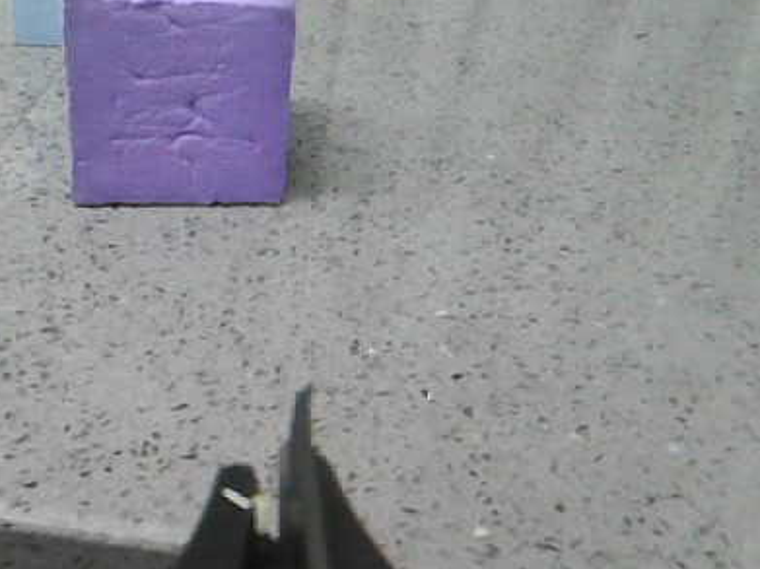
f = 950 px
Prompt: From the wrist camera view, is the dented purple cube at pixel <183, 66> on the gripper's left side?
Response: yes

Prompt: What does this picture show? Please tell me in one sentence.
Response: A creased purple block sits on a speckled grey surface, with dark gripper tips at the bottom and a bit of something light blue in the top left corner.

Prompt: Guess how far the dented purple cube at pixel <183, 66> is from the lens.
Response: 24.4 cm

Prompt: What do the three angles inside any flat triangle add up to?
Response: They add up to 180 degrees.

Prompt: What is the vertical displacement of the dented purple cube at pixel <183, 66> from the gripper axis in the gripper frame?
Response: 3.4 cm up

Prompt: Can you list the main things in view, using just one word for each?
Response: Block, gripper, surface

